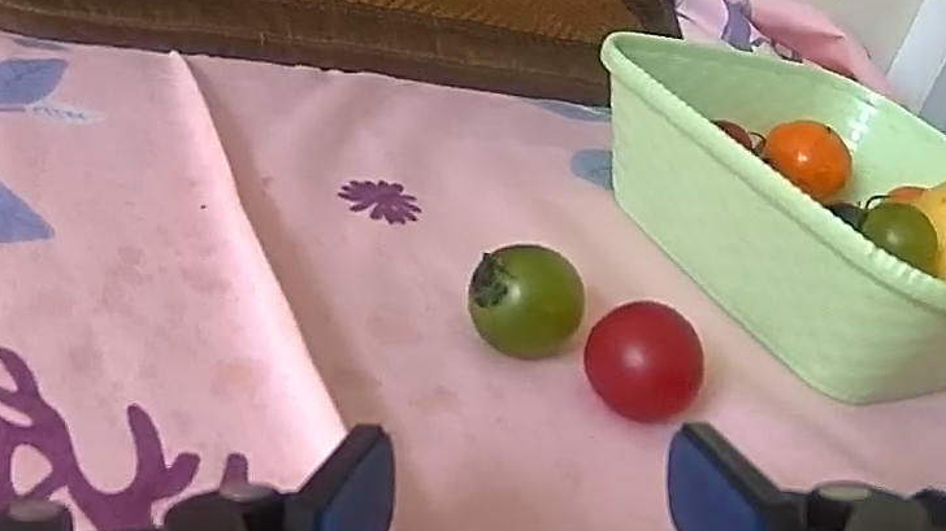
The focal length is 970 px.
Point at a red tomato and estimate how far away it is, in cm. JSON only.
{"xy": [642, 358], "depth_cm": 22.9}
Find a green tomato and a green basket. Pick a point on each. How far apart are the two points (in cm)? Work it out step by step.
Green tomato: at (525, 300), depth ~ 23.4 cm
Green basket: at (782, 278), depth ~ 27.9 cm
Offset in the image plane ~ 7.4 cm
Depth offset = 27.9 - 23.4 = 4.5 cm
Straight-line distance = sqrt(offset in the image plane**2 + depth offset**2) = sqrt(7.4**2 + 4.5**2) = 8.7 cm
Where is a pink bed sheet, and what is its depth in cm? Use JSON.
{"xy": [133, 265], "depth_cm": 22.1}
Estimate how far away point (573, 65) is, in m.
0.461
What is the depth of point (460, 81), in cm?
42.2
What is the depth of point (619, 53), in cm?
32.5
